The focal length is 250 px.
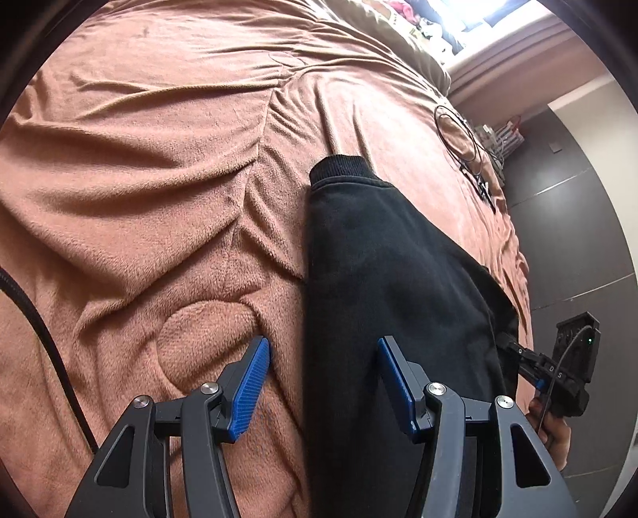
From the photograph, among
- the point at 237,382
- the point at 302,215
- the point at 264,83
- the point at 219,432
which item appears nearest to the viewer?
the point at 219,432

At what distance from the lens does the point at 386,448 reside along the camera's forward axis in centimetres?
10.5

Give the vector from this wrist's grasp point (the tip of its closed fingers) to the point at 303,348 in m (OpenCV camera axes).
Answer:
(-0.010, 0.006, 0.004)

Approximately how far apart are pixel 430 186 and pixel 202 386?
1.204 ft

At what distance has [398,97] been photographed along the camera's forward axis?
385 mm

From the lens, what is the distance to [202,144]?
13.8 centimetres

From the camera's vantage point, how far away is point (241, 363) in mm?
94

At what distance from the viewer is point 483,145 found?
111.4 centimetres

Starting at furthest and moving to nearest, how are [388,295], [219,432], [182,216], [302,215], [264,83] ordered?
[264,83], [302,215], [388,295], [182,216], [219,432]

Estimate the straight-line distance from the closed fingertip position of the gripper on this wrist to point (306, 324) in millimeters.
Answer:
12

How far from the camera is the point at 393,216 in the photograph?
0.529 feet

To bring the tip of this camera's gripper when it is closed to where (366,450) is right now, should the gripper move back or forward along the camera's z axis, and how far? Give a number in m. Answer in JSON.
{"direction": "back", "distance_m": 0.029}

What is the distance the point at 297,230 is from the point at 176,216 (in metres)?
0.080

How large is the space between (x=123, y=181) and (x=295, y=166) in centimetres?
12.7

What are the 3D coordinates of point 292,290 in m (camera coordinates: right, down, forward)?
(-0.016, 0.008, 0.142)

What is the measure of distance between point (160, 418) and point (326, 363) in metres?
0.081

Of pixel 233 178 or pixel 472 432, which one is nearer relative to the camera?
pixel 472 432

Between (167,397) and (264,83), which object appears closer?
(167,397)

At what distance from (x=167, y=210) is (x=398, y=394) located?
0.145m

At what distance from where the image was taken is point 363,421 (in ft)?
0.353

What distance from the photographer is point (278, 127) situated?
188mm

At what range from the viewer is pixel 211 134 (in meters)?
0.145

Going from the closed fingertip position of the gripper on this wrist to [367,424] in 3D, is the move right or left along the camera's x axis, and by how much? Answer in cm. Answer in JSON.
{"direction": "right", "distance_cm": 2.4}

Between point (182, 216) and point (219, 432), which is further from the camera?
point (182, 216)

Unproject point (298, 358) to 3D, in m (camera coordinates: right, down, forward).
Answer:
(-0.012, 0.046, 0.132)

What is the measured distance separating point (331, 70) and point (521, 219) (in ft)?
5.329

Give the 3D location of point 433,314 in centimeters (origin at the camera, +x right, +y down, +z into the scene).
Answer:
(7.9, 2.6, 15.8)
